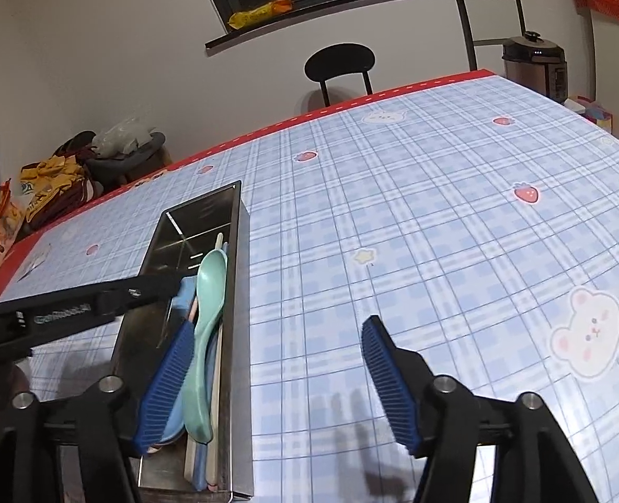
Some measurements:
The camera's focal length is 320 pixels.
[INFO] the spot at pixel (220, 478)–the blue plaid tablecloth at pixel (435, 230) distance: 22.2 centimetres
[INFO] d(the spot at pixel (75, 31), the spot at pixel (403, 356)): 155.1 centimetres
[INFO] farther from camera (the blue plaid tablecloth at pixel (435, 230) vs the spot at pixel (44, 329)): the blue plaid tablecloth at pixel (435, 230)
[INFO] the spot at pixel (370, 112) farther than the spot at pixel (403, 356) by: 36.6 centimetres
